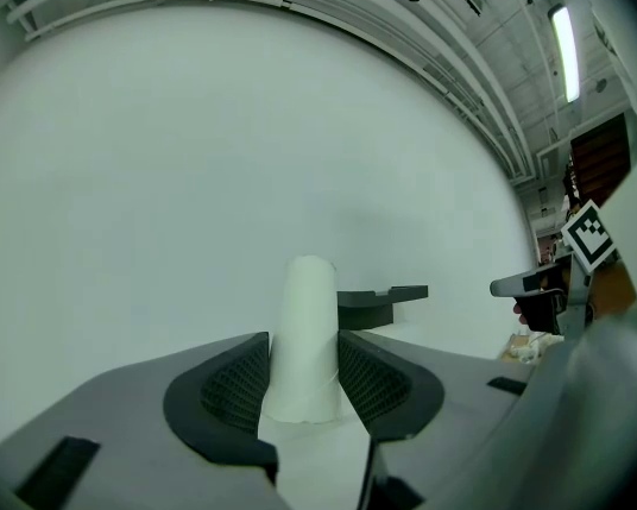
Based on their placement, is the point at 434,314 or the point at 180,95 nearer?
the point at 180,95

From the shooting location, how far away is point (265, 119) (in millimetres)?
327

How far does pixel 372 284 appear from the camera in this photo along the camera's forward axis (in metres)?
0.366

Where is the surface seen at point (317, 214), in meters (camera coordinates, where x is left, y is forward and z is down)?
(0.001, 0.334, -0.077)

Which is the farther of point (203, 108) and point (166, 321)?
point (203, 108)

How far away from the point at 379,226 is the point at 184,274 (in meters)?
0.393

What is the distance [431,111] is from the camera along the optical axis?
83.0 cm

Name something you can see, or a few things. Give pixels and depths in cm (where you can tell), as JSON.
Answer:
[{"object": "tube", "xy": [307, 342], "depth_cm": 11.1}, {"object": "holder", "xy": [379, 304]}]

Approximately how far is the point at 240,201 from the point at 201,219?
0.072 meters

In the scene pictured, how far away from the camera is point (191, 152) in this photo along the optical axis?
25.3 centimetres

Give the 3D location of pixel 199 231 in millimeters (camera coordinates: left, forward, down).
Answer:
(188, 245, -36)

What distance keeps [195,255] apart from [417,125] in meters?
0.964

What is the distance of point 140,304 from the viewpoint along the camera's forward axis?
193mm

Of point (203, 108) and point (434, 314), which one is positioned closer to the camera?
point (203, 108)

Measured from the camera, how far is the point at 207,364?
2.47 inches

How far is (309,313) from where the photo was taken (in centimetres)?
11.9

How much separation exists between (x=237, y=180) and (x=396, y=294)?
1.095 ft

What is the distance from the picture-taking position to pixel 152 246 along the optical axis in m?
0.212
